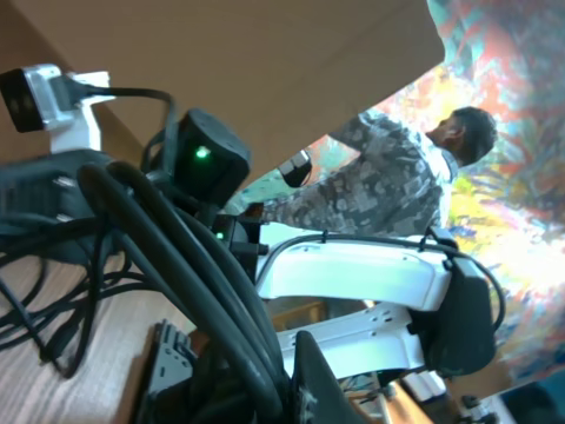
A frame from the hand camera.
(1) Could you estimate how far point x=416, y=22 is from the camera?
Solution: 29.5 inches
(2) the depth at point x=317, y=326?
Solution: 16.4 inches
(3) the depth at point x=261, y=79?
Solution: 31.2 inches
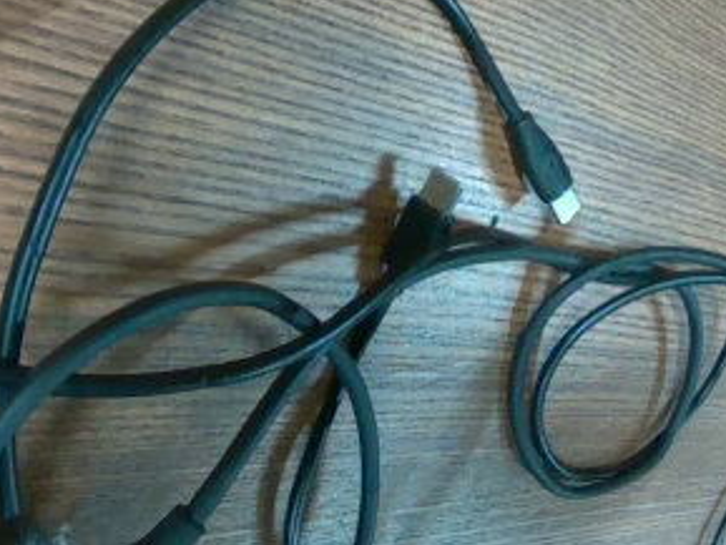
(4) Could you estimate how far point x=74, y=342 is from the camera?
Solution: 5.2 inches
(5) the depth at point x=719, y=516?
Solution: 11.9 inches
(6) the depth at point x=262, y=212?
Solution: 6.3 inches
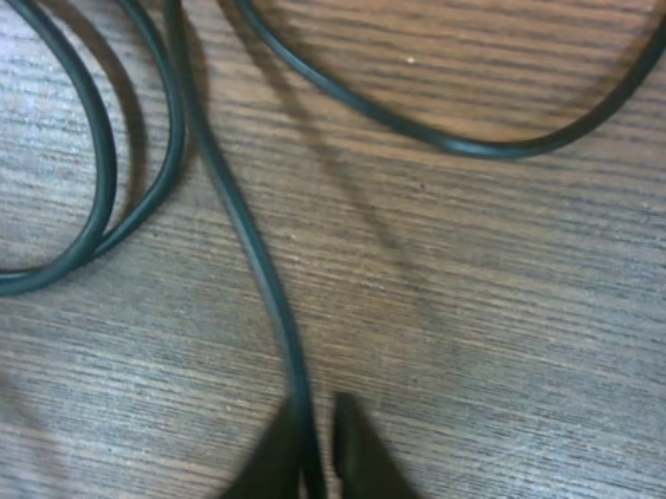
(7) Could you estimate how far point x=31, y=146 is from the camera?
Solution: 4.0 inches
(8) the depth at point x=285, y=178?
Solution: 3.9 inches
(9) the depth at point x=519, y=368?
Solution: 4.1 inches
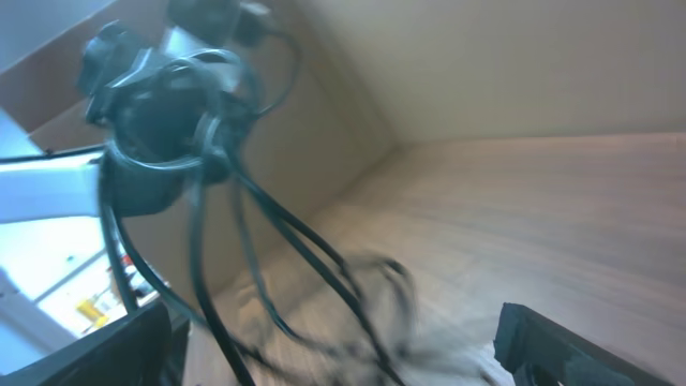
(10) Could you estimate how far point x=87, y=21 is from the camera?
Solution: 33.3 inches
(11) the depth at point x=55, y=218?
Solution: 12.1 inches
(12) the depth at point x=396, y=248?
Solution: 23.9 inches
